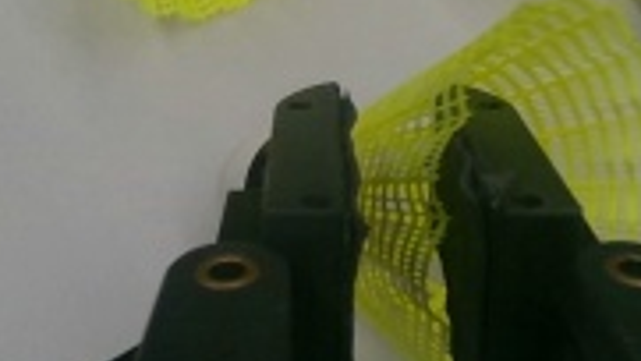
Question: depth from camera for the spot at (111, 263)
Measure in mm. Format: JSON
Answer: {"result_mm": 165}

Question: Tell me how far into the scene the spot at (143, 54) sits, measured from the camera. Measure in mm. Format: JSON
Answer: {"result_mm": 193}

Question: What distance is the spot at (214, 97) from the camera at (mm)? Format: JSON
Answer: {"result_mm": 186}

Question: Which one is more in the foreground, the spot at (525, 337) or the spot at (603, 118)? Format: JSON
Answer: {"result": "spot at (525, 337)"}

